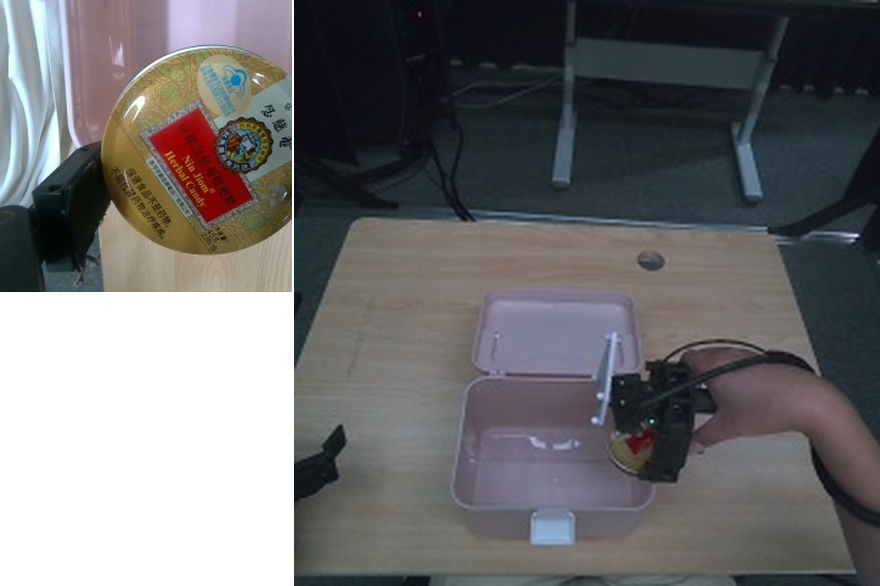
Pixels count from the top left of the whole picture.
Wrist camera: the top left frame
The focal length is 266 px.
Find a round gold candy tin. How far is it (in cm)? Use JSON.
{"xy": [210, 149], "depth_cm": 7.7}
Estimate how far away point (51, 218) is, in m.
0.065
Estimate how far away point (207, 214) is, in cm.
8.3
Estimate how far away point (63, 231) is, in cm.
6.6
